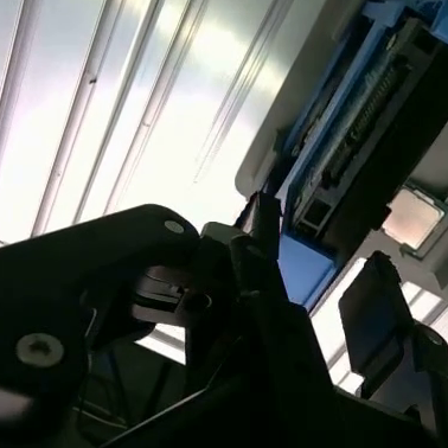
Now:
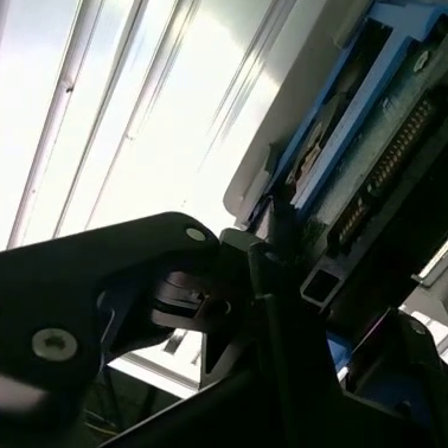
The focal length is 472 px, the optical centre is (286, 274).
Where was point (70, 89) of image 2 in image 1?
[93, 80]
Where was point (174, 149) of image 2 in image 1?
[187, 134]
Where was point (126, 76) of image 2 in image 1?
[144, 68]
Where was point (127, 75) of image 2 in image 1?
[145, 67]
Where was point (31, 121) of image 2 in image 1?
[58, 110]
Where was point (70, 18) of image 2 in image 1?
[94, 16]
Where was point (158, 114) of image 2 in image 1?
[173, 102]
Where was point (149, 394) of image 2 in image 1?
[155, 384]
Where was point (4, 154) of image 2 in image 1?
[32, 141]
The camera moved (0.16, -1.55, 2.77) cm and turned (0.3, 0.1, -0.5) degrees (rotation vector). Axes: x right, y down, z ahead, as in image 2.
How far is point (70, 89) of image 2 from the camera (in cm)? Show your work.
In image 1: (93, 80)
Lens distortion: small
Corrected for the turn = (93, 80) rotated by (-0.3, -0.1, 0.5) degrees = (94, 81)
Disparity in x = 94 - 70 = 24 px
Pixels from centre = 94 - 286 = -192 px
Depth = (focal length · move right - pixels from centre · move ahead) / disparity = (472 · 0.16 - (-192) · 2.77) / 24 = (75.52 - (-531.84)) / 24 = 607.36 / 24 = 25.3 cm
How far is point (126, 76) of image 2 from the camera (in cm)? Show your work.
In image 1: (144, 68)
Lens distortion: small
Corrected for the turn = (144, 68) rotated by (-0.3, -0.1, 0.5) degrees = (145, 70)
Disparity in x = 145 - 126 = 19 px
Pixels from centre = 145 - 286 = -141 px
Depth = (focal length · move right - pixels from centre · move ahead) / disparity = (472 · 0.16 - (-141) · 2.77) / 19 = (75.52 - (-390.57)) / 19 = 466.09 / 19 = 24.5 cm
